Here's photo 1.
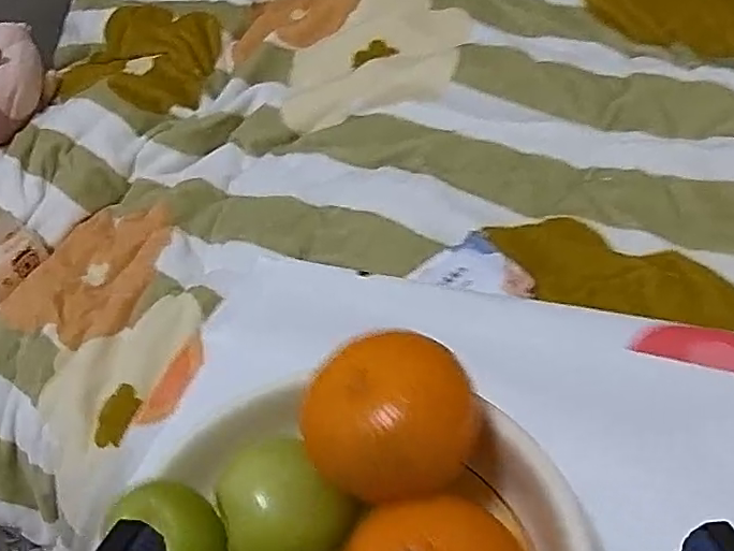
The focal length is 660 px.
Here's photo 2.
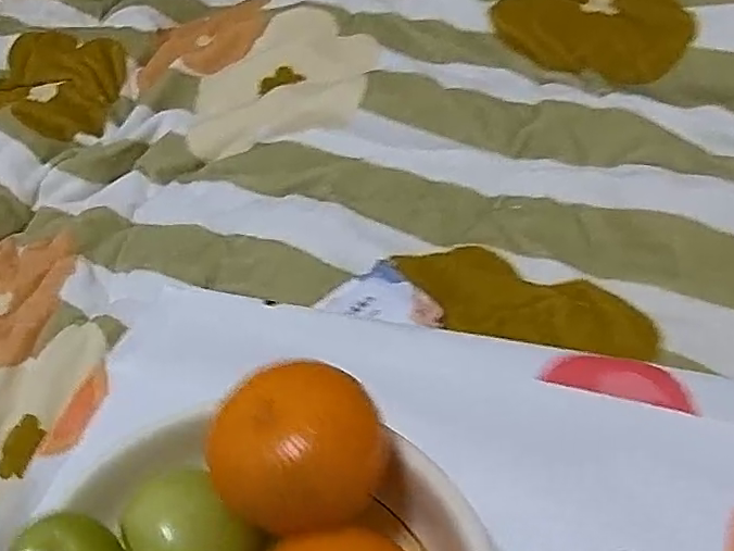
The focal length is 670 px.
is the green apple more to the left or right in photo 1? Left.
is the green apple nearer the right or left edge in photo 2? Left.
